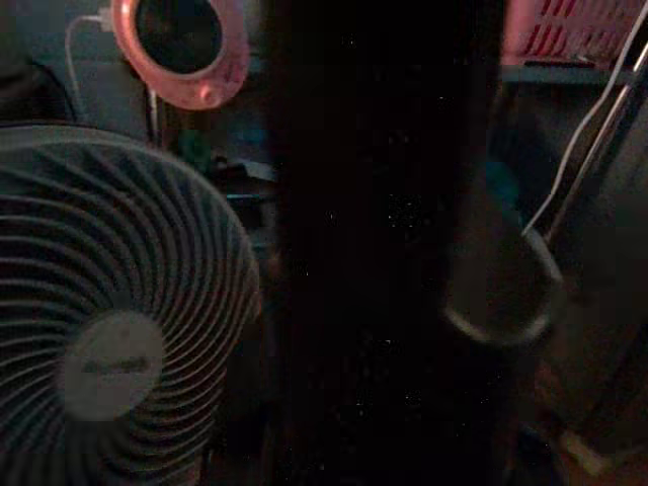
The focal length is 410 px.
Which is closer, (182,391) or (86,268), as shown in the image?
(86,268)

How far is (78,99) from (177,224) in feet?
1.92

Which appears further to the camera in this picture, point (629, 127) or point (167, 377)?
point (629, 127)

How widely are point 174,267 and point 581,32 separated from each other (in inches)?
26.01

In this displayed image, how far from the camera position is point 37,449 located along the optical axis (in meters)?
0.22

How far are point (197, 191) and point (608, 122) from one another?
770mm

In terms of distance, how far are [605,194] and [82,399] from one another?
34.05 inches

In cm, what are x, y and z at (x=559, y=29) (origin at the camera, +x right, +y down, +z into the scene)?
(32.9, -30.6, 58.2)

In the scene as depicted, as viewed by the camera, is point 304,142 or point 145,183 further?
point 145,183

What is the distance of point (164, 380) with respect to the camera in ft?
0.87

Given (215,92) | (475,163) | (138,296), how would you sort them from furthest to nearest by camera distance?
(215,92)
(138,296)
(475,163)

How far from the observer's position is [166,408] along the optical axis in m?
0.27

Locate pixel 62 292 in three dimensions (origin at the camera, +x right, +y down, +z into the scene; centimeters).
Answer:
(-13.4, 2.4, 20.8)

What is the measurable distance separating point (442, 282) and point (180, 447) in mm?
273

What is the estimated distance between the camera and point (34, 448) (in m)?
0.22

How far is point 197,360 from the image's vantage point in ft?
0.92

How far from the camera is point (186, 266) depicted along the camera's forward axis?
0.838 ft

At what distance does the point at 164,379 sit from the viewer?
265 mm

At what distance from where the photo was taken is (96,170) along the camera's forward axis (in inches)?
8.11

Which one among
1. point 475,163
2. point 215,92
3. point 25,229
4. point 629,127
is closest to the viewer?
point 475,163

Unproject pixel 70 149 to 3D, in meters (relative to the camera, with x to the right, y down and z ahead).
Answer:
(-0.122, -0.046, 0.196)

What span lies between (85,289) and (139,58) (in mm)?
342

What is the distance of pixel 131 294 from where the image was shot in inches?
9.33
